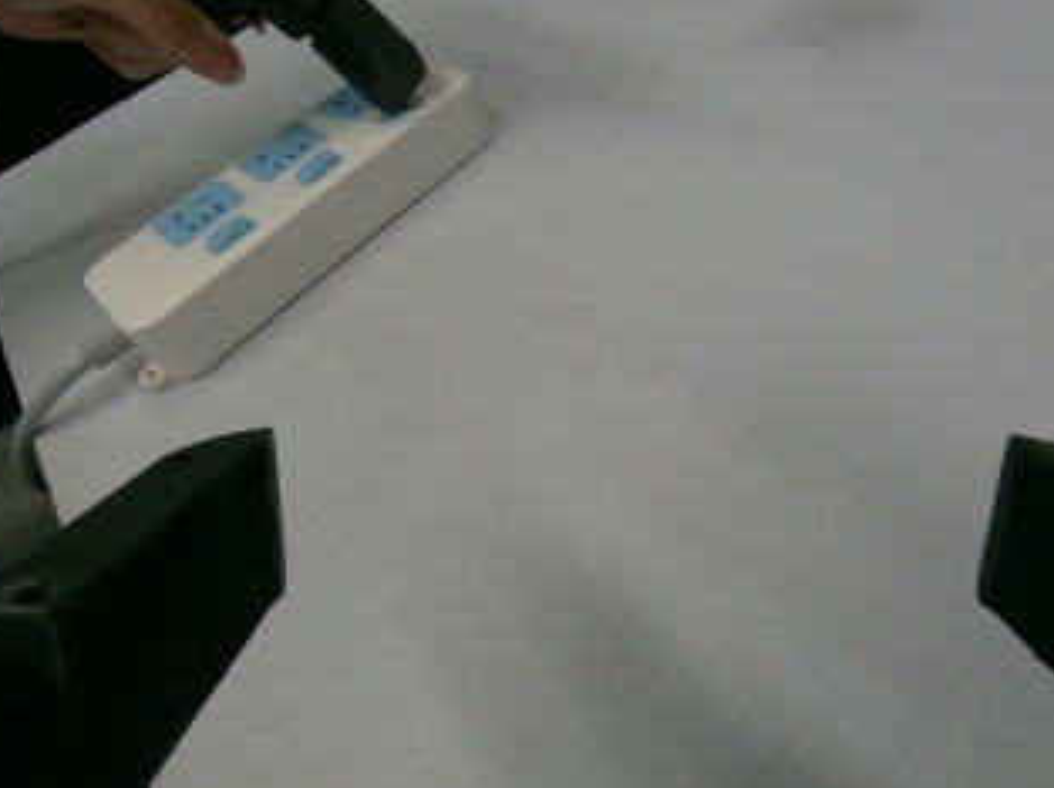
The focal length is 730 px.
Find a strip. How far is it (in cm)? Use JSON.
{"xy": [298, 223], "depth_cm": 26.7}
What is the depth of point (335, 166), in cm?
27.7
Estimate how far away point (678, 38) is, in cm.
31.3
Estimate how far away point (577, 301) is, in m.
0.230
